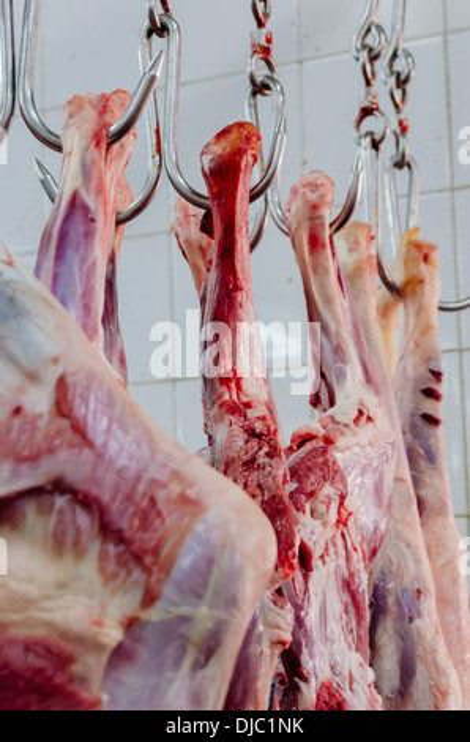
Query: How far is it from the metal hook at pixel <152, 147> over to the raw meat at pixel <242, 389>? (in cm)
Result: 23.3 cm
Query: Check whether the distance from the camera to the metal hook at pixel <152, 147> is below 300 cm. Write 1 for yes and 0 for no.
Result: 1
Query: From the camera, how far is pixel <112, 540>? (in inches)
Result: 42.4 in
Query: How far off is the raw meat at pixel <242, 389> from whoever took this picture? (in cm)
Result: 126.9 cm
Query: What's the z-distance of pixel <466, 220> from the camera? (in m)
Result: 1.941 m
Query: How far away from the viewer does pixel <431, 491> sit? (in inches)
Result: 62.1 in
